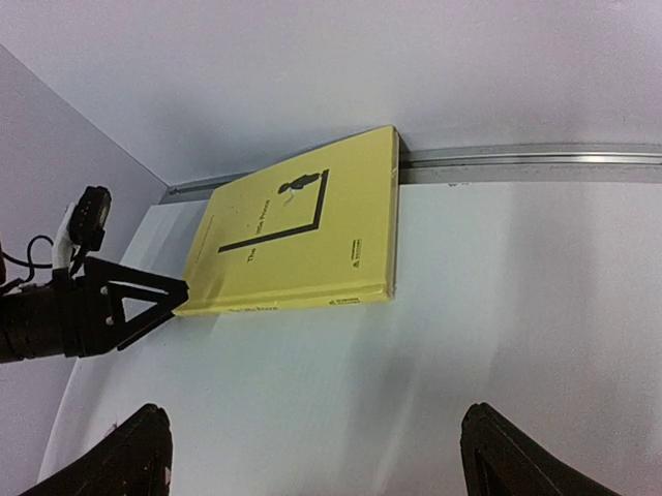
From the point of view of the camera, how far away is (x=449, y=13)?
172 millimetres

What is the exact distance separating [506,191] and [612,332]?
11.0cm

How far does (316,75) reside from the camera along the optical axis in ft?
0.85

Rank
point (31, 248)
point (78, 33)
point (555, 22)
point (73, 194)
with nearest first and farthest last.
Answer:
point (555, 22) < point (78, 33) < point (31, 248) < point (73, 194)

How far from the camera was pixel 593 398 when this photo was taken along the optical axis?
122 mm

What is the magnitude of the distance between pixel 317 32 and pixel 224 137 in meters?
0.20

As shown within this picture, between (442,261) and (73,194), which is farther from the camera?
(73,194)

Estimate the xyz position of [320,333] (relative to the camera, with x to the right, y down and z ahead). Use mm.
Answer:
(-2, 55, 229)

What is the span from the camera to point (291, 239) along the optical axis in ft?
0.89

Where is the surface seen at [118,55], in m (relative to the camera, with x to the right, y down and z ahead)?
(-0.218, -0.206, 0.298)

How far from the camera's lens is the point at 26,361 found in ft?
1.25

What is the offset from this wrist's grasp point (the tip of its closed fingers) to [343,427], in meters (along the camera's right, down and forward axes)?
(0.009, 0.050, 0.091)

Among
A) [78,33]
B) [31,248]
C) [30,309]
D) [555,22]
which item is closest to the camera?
[555,22]

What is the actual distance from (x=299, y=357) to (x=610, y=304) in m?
0.19

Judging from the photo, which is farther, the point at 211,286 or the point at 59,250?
the point at 211,286

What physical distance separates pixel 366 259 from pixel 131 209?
469 millimetres

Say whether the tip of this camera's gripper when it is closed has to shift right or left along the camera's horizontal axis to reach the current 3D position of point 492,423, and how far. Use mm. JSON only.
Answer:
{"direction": "right", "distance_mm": 45}

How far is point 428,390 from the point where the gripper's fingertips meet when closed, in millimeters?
97

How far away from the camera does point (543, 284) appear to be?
16.5cm

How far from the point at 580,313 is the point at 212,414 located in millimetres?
251

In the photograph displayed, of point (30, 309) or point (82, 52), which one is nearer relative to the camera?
point (30, 309)

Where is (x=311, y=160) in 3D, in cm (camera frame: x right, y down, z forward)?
(-1.0, -7.9, 31.2)

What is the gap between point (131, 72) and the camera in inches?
12.57

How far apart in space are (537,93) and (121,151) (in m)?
0.57

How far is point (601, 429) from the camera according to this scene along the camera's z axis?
0.11 meters

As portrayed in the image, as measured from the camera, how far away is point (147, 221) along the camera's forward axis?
1.647 ft

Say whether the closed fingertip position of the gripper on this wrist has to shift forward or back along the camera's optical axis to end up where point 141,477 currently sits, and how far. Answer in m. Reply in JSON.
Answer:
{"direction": "back", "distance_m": 0.024}
